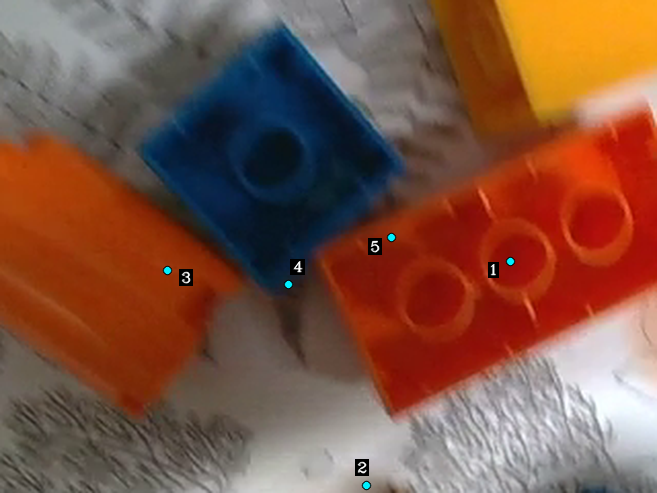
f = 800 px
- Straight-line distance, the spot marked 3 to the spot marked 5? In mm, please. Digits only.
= 38
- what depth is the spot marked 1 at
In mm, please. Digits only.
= 141
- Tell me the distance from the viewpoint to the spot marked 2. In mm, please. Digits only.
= 159
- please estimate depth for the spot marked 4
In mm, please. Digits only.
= 156
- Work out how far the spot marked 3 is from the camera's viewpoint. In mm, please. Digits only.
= 128
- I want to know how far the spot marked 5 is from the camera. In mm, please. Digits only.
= 137
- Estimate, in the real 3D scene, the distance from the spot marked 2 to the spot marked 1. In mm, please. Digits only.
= 55
